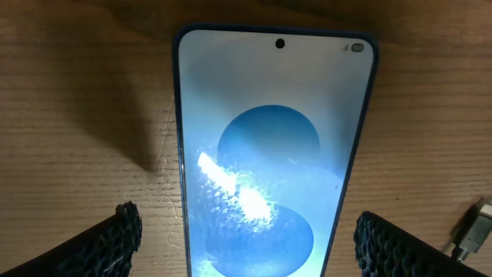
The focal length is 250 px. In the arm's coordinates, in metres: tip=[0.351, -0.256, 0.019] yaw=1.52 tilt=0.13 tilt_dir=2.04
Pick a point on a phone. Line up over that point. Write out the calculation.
Phone: pixel (268, 154)
Spot straight below the gripper: (240, 195)
Gap right in the picture ~ 0.012 m
Gap up in the picture ~ 0.021 m
Picture right, in the arm's axes = (cos(yaw), sin(yaw)) = (cos(1.52), sin(1.52)) = (0.051, 0.999)
Picture up, in the arm's axes = (-sin(yaw), cos(yaw)) = (-0.999, 0.051)
Move = gap right * picture right + gap up * picture up = 0.012 * (0.051, 0.999) + 0.021 * (-0.999, 0.051) = (-0.020, 0.013) m
New position = tip + move = (0.351, -0.256) + (-0.020, 0.013) = (0.331, -0.243) m
Distance to move = sqrt((-0.020)**2 + 0.013**2) = 0.024 m
Already lined up (within 0.02 m)? 0.024 >= 0.02, so no
